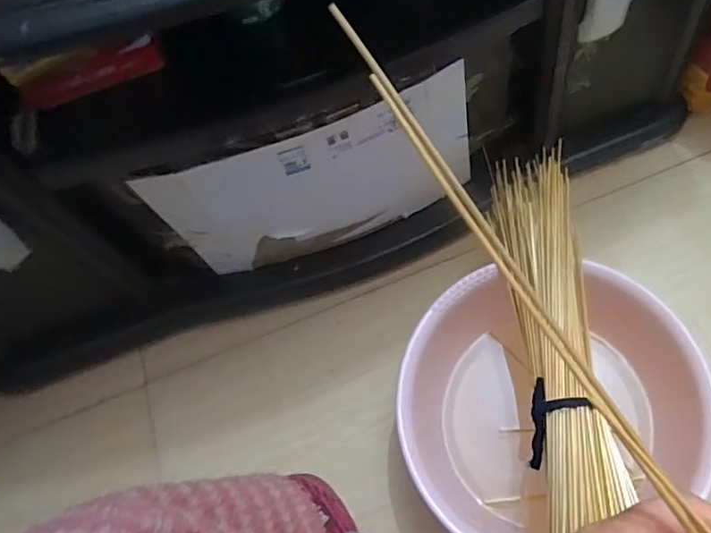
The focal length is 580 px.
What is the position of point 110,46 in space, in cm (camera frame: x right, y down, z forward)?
(-25.8, -24.0, 64.4)

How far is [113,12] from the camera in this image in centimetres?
44.9

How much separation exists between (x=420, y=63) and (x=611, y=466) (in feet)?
1.56

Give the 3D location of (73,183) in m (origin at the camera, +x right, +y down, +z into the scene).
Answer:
(-0.301, -0.094, 0.669)

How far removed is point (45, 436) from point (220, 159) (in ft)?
1.82

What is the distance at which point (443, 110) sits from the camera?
27.62 inches

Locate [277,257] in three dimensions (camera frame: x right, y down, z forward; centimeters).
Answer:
(-10.6, -1.7, 85.0)

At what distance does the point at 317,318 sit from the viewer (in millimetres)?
897

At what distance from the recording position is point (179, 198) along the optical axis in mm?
705

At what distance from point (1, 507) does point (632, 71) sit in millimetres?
1115

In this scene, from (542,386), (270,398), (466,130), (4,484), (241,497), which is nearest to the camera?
(241,497)

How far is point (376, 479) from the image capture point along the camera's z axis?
782mm

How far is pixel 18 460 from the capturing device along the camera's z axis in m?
0.95

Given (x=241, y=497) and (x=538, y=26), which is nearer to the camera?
(x=241, y=497)

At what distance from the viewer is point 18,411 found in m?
0.95

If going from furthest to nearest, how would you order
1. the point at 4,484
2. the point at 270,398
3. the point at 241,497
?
1. the point at 4,484
2. the point at 270,398
3. the point at 241,497

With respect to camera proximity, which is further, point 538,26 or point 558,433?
point 538,26

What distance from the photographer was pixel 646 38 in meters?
0.72

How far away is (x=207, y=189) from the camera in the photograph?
69.7 cm

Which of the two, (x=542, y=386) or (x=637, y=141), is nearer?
(x=542, y=386)

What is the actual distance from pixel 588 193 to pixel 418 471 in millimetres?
502

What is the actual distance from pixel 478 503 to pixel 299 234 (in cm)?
41.5

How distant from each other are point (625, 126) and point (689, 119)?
0.431 ft
